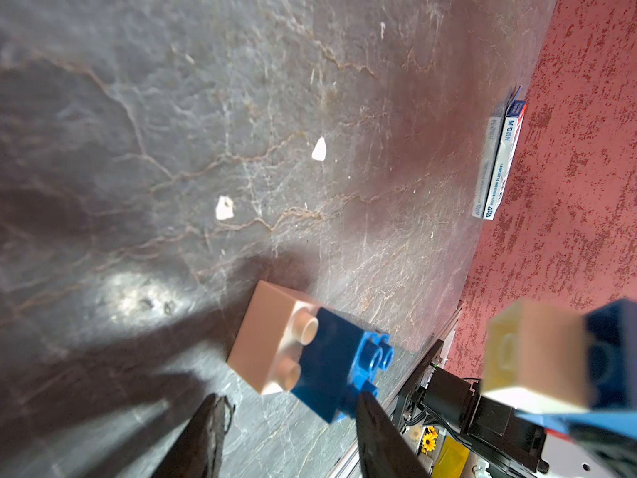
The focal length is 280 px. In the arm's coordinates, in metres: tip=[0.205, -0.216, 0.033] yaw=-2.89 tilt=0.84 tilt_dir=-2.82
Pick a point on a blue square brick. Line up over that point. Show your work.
Blue square brick: at (337, 368)
Where the gripper would land: (274, 394)
Error right in the image ≈ 0.016 m
Error up in the image ≈ 0.009 m
Image right, in the arm's axes = (cos(yaw), sin(yaw)) = (cos(-2.89), sin(-2.89)) = (-0.969, -0.249)
Image up, in the arm's axes = (-sin(yaw), cos(yaw)) = (0.249, -0.969)
Move = error right × image right + error up × image up = 0.016 × (-0.969, -0.249) + 0.009 × (0.249, -0.969) = (-0.013, -0.013) m
Goal = tip + move = (0.205, -0.216) + (-0.013, -0.013) = (0.192, -0.229) m
Distance to move = √((-0.013)² + (-0.013)²) = 0.018 m
Lined up before moving (within 0.02 m)? 0.018 < 0.02, so yes
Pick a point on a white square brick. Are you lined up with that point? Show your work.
White square brick: at (272, 341)
Where the gripper would land: (274, 394)
Error right in the image ≈ 0.003 m
Error up in the image ≈ 0.019 m
Image right, in the arm's axes = (cos(yaw), sin(yaw)) = (cos(-2.89), sin(-2.89)) = (-0.969, -0.249)
Image up, in the arm's axes = (-sin(yaw), cos(yaw)) = (0.249, -0.969)
Move = error right × image right + error up × image up = 0.003 × (-0.969, -0.249) + 0.019 × (0.249, -0.969) = (0.002, -0.019) m
Goal = tip + move = (0.205, -0.216) + (0.002, -0.019) = (0.207, -0.235) m
Distance to move = √(0.002² + (-0.019)²) = 0.019 m
Lined up (within 0.02 m)? 0.019 < 0.02, so yes
